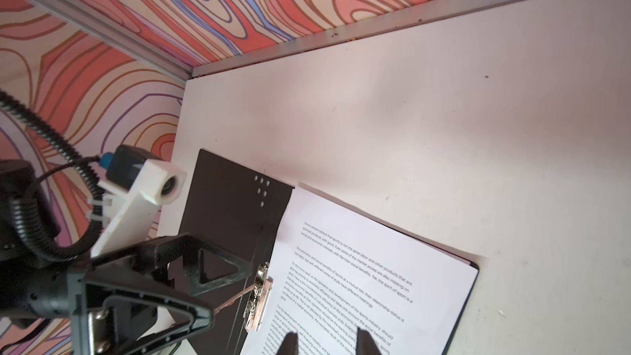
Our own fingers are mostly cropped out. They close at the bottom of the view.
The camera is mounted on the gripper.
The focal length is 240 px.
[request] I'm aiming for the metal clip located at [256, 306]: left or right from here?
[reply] left
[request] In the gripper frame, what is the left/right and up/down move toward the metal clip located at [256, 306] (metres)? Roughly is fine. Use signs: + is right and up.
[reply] [-0.09, -0.17]
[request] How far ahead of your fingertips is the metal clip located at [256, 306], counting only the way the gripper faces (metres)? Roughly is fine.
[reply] 0.18
